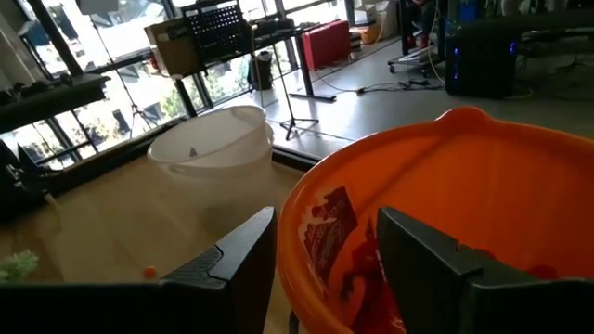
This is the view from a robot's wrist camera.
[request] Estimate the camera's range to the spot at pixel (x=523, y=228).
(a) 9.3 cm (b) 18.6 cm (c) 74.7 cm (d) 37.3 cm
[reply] (b)
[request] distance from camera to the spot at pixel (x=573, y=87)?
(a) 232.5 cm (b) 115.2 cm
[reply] (a)
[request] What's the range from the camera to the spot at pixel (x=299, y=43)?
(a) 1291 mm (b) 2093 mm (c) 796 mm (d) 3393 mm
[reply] (d)
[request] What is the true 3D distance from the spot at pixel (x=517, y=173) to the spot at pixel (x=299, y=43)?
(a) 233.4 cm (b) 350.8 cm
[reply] (b)
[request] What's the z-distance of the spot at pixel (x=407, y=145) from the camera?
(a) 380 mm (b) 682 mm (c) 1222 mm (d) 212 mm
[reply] (d)
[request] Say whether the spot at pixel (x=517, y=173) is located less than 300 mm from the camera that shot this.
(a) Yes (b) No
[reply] (a)
